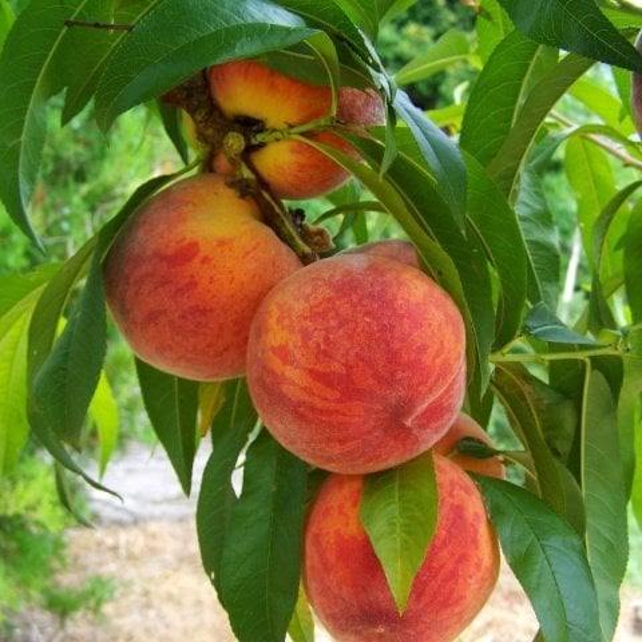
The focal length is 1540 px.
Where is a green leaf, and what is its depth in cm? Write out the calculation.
Pixel: (423, 232)
Opposite edges: (369, 141), (487, 379)
Apparent size = sqrt((487 - 369)^2 + (379 - 141)^2) = 266 px
Actual size ≈ 9.5 cm
Depth = focal length * actual size / apparent size = 1540 * 9.5 / 266 = 55.0 cm
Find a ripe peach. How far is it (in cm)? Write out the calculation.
Pixel: (357, 363)
Opposite edges: (248, 373), (462, 352)
Apparent size = sqrt((462 - 248)^2 + (373 - 352)^2) = 215 px
Actual size ≈ 7.2 cm
Depth = focal length * actual size / apparent size = 1540 * 7.2 / 215 = 51.6 cm
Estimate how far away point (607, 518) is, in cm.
60.5
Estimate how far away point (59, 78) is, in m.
0.564
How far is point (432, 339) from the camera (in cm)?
51.6
